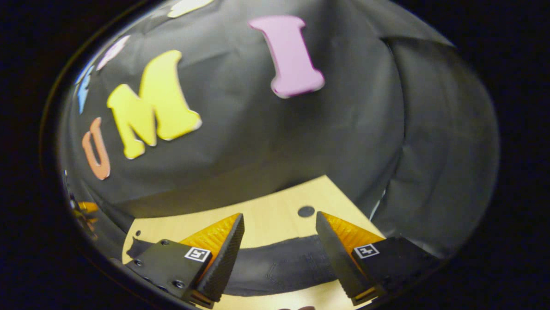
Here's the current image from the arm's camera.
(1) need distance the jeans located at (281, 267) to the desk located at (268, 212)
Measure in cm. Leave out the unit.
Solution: 23.3
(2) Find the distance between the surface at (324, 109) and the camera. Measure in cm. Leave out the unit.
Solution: 40.9
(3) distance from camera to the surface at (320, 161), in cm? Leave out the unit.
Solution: 50.8
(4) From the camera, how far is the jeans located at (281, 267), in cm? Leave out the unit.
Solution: 25.0
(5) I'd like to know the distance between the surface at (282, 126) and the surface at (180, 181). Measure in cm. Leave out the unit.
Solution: 38.6
